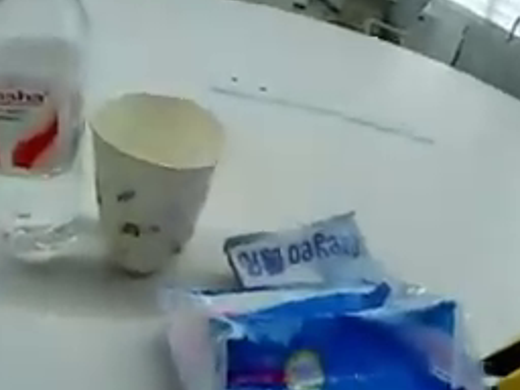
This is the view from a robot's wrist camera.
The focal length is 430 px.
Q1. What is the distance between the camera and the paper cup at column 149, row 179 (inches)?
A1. 7.2 inches

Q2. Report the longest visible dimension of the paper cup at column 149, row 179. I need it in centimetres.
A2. 9.6 centimetres

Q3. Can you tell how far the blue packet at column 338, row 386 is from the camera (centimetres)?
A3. 17.0 centimetres

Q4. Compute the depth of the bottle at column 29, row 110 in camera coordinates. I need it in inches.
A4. 6.3 inches

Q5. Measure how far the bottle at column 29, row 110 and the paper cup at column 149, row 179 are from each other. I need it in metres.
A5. 0.062 metres

